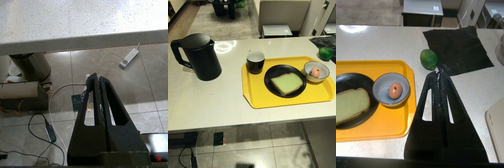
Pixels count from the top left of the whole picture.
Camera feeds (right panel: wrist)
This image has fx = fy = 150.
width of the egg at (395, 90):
4.1 centimetres
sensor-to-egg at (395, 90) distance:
48.1 centimetres
